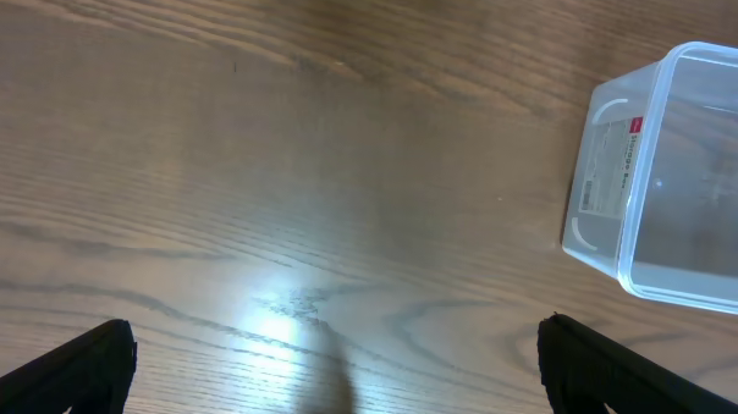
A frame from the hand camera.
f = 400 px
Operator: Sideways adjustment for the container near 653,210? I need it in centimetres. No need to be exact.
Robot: 30 cm to the right.
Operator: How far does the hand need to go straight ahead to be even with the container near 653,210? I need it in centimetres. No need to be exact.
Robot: About 27 cm.
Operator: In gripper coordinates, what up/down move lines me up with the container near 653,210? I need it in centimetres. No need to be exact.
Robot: 11 cm down.
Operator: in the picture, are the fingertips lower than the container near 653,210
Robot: Yes.
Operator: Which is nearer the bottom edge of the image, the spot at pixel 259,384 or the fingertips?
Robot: The spot at pixel 259,384.
